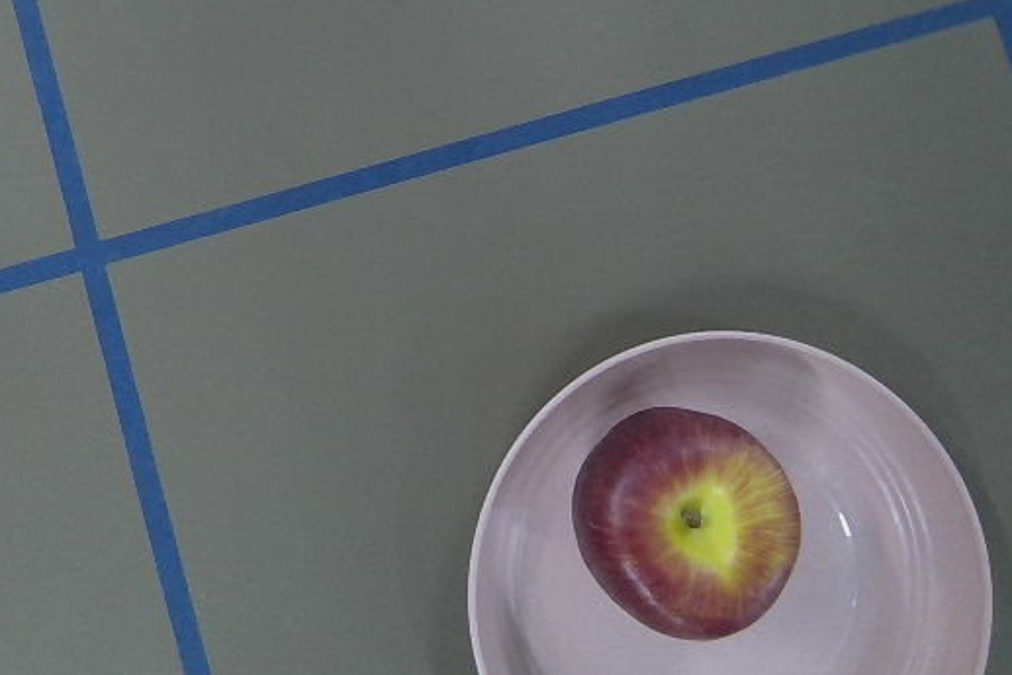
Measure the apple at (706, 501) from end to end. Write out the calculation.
True size ≈ 7.3 cm
Opposite edges: (611, 597), (762, 446)
Size in pixels = sqrt((762 - 611)^2 + (597 - 446)^2) = 214 px
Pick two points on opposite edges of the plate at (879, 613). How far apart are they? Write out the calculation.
True size ≈ 19.1 cm
Opposite edges: (480, 516), (975, 516)
Size in pixels = 975 - 480 = 495 px
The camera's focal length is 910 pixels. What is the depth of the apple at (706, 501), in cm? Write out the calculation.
Depth = focal length * true size / size in pixels = 910 * 7.3 / 214 = 31.0 cm
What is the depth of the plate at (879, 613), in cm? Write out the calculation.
Depth = focal length * true size / size in pixels = 910 * 19.1 / 495 = 35.1 cm
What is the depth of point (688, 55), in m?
0.388
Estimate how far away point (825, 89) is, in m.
0.387
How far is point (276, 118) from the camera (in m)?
0.385
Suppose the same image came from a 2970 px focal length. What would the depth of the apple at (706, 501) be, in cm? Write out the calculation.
Depth = focal length * true size / size in pixels = 2970 * 7.3 / 214 = 101.3 cm
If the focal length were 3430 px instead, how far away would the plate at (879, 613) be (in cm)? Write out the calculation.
Depth = focal length * true size / size in pixels = 3430 * 19.1 / 495 = 132.3 cm
